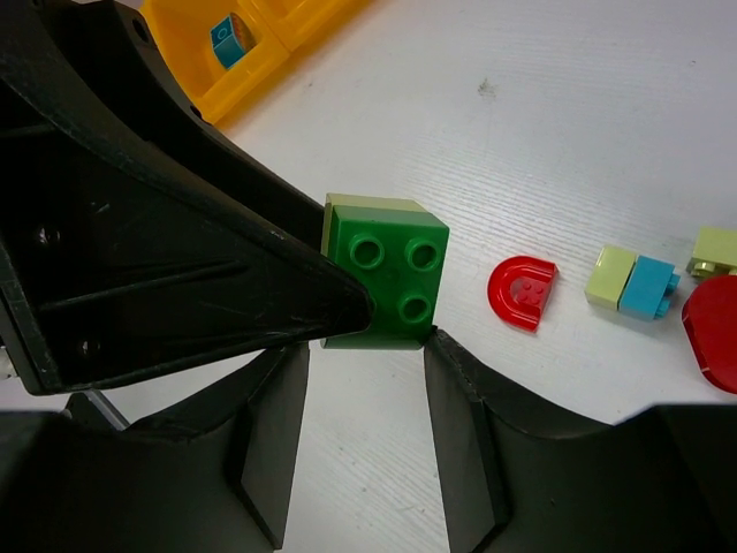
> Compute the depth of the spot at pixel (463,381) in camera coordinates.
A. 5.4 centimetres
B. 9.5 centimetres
B. 9.5 centimetres
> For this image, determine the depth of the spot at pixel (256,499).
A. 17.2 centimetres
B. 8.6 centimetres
B. 8.6 centimetres
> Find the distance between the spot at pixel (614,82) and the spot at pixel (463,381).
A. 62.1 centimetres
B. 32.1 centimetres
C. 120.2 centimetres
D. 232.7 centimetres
B. 32.1 centimetres
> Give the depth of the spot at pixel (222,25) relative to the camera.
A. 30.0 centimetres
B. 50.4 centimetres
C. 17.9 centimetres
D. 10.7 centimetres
B. 50.4 centimetres
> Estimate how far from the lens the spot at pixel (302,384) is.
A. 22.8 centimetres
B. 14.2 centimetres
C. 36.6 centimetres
B. 14.2 centimetres
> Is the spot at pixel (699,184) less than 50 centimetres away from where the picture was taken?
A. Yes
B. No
A. Yes
